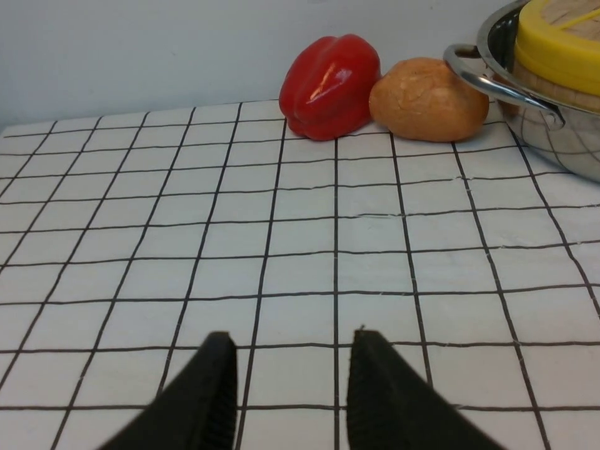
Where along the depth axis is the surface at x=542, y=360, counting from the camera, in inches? 11.1
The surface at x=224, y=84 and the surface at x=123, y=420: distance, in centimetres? 32.8
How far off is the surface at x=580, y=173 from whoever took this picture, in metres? 0.385
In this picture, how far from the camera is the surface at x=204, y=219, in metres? 0.392
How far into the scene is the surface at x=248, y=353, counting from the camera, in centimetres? 29.7
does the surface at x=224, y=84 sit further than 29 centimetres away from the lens Yes.
